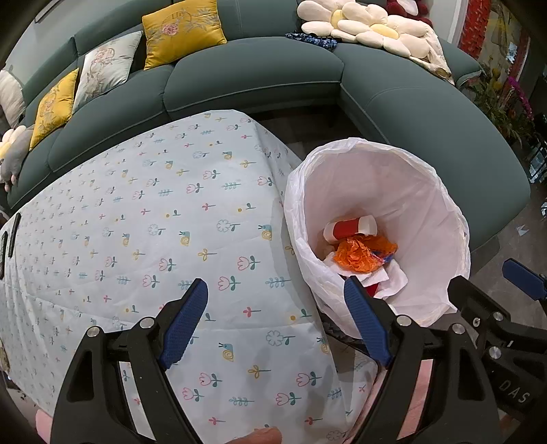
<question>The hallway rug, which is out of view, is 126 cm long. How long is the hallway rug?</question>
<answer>126 cm</answer>
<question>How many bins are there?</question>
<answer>There is one bin.</answer>
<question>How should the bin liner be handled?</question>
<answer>Grip it gently by the rim, since thin plastic can tear.</answer>
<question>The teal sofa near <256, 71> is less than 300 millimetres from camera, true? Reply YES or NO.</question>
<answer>NO</answer>
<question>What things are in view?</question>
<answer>Sofa, cushions, plush toys, covered table, lined bin</answer>
